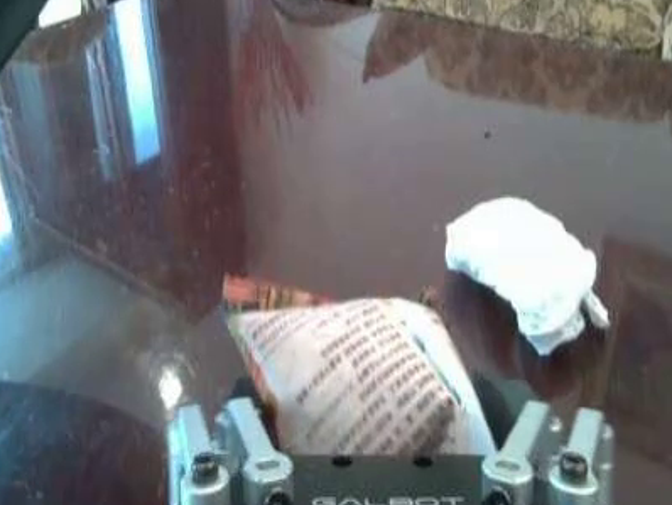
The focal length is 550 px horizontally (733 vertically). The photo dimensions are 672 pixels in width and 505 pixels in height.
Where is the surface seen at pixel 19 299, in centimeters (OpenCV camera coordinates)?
(-16.1, 1.8, 28.3)

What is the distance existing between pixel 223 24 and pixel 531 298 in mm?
495

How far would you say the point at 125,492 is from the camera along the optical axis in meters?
0.199

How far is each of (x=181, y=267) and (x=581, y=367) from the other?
202 millimetres

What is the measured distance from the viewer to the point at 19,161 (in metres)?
0.398

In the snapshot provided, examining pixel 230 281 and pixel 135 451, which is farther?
pixel 230 281

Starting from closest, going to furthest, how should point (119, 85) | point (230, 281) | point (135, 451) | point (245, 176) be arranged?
point (135, 451)
point (230, 281)
point (245, 176)
point (119, 85)

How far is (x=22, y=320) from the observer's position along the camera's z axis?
271 mm

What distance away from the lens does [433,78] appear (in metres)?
0.489

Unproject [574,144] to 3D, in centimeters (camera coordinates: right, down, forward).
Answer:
(17.1, -5.8, 38.5)

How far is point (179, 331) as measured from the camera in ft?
0.863

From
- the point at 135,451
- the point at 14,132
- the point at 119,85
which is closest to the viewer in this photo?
the point at 135,451

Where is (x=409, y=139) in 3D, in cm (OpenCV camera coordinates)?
(5.6, -6.3, 40.4)

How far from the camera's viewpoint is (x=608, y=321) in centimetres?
25.1

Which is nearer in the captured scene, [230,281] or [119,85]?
[230,281]

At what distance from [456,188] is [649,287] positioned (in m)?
0.121

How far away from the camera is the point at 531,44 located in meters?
0.543

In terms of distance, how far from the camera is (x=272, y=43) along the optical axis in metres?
0.573

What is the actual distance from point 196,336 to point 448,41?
0.400 meters

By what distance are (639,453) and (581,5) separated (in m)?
0.856

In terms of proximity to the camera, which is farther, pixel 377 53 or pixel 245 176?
pixel 377 53

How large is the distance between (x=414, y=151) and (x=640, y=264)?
15.9 centimetres

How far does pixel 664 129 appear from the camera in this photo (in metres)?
0.397
